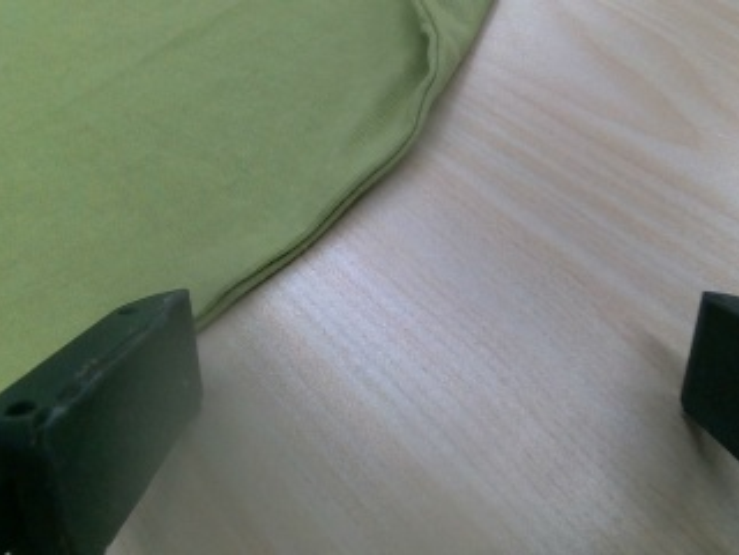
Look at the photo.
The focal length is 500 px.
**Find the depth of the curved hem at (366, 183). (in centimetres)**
11.9 centimetres

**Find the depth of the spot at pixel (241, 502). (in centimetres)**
9.0 centimetres

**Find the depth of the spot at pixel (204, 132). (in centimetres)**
12.9 centimetres

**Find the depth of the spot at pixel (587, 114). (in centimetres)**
12.8 centimetres

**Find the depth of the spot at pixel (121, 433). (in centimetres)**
6.5 centimetres

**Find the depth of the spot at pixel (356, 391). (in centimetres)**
9.8 centimetres

